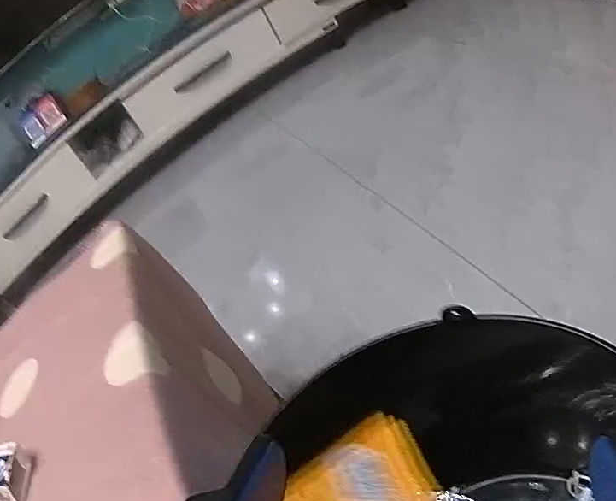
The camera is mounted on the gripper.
Operator: distance from camera to the spot at pixel (x=73, y=409), in meters? Answer in JSON.
Robot: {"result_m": 0.4}
Operator: What's the depth of the spot at pixel (x=313, y=86) in this frame, in meters? Answer in JSON.
Robot: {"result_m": 1.7}
Operator: Tell me the distance from the viewpoint to the spot at pixel (x=318, y=192). [meters] Answer in JSON.
Robot: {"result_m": 1.2}
Operator: Quick one: the spot at pixel (x=115, y=134) or the spot at pixel (x=95, y=309), which is farther out from the camera? Answer in JSON.
Robot: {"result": "spot at pixel (x=115, y=134)"}
Operator: At what distance from the camera does the spot at pixel (x=44, y=146) appear, in meters? Answer in JSON.
Robot: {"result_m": 1.7}
Operator: What is the distance between the camera and the spot at pixel (x=204, y=191), in meters? Answer in JSON.
Robot: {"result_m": 1.6}
Operator: In the actual world, the spot at pixel (x=115, y=134) is how far from the spot at pixel (x=44, y=146), in meters? Answer in JSON.
Robot: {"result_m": 0.3}
